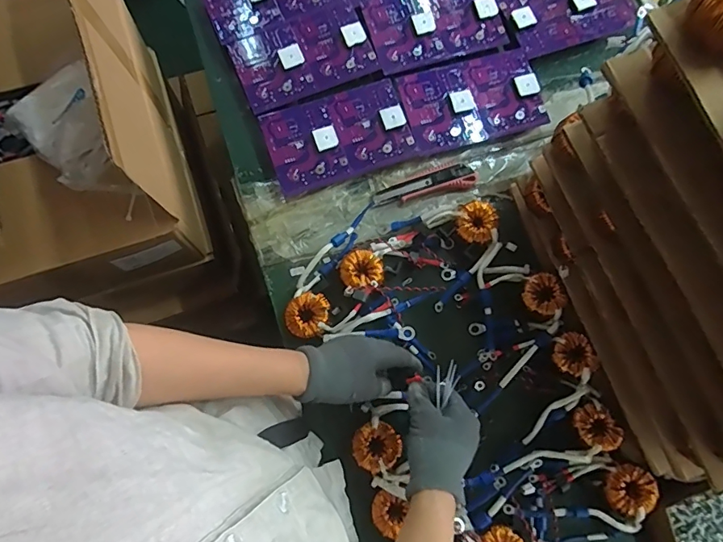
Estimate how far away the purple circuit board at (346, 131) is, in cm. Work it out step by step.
Endpoints: (270, 159), (404, 114)
Actual size: about 20.0 cm
Apparent size = sqrt((404 - 270)^2 + (159 - 114)^2) = 141 px
Focal length: about 460 px
Depth = focal length * actual size / apparent size = 460 * 20.0 / 141 = 65.2 cm
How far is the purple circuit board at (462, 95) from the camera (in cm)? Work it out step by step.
Endpoints: (407, 118), (539, 85)
Actual size: about 19.8 cm
Apparent size = sqrt((539 - 407)^2 + (118 - 85)^2) = 136 px
Depth = focal length * actual size / apparent size = 460 * 19.8 / 136 = 67.0 cm
